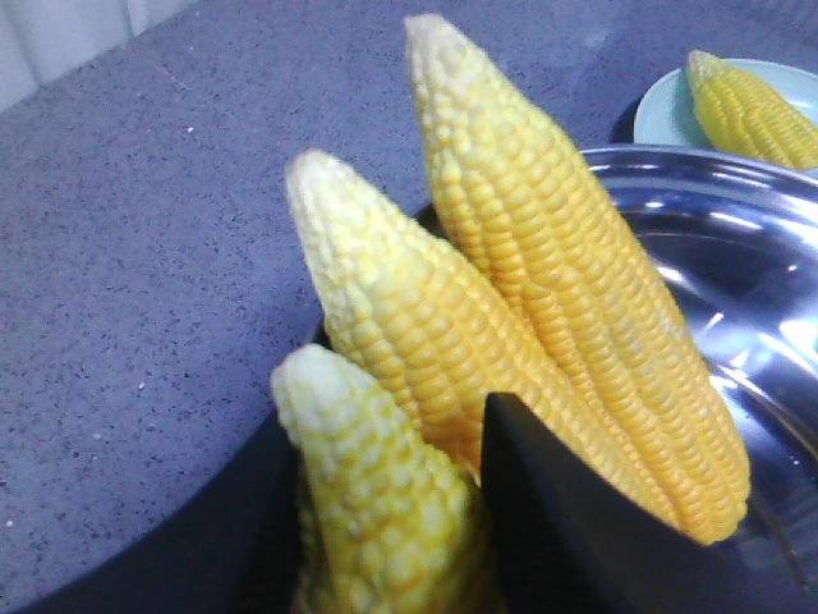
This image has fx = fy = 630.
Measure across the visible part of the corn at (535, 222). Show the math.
Real size ≈ 17.1 cm
Opposite edges: (408, 53), (745, 501)
Apparent size = √((745 - 408)² + (501 - 53)²) = 561 px
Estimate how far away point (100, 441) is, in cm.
28.5
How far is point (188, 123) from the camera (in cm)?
40.9
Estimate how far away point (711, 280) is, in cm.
23.9
